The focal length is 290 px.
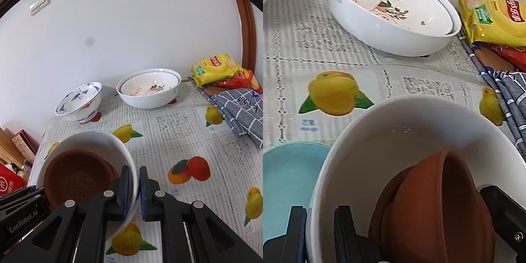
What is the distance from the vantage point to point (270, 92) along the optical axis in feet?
0.845

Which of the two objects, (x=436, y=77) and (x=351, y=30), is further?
(x=436, y=77)

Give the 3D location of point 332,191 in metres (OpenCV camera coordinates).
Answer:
(-0.023, 0.023, 0.104)

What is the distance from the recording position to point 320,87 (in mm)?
283

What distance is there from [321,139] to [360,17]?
145mm

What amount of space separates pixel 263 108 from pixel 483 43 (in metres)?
0.426

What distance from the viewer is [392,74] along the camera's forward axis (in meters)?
0.340

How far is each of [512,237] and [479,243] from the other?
18mm

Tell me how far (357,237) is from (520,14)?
1.712ft

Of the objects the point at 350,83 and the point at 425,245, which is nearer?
the point at 425,245

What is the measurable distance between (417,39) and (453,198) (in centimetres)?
23.0

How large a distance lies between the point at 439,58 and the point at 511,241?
1.132 feet

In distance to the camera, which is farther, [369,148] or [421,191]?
[369,148]

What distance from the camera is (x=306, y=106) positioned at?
0.265 meters

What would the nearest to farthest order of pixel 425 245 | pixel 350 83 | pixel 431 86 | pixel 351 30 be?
pixel 425 245 → pixel 350 83 → pixel 351 30 → pixel 431 86

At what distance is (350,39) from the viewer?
0.364m

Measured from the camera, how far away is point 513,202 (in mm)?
139

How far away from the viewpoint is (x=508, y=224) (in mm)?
132

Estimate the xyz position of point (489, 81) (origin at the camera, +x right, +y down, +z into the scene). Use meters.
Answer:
(0.158, -0.079, 0.445)

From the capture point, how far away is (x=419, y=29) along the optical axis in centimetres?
42.0

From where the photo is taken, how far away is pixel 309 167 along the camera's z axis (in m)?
0.214

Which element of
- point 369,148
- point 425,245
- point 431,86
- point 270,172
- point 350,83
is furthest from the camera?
point 431,86

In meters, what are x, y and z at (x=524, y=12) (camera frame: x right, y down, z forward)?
(0.260, -0.217, 0.469)
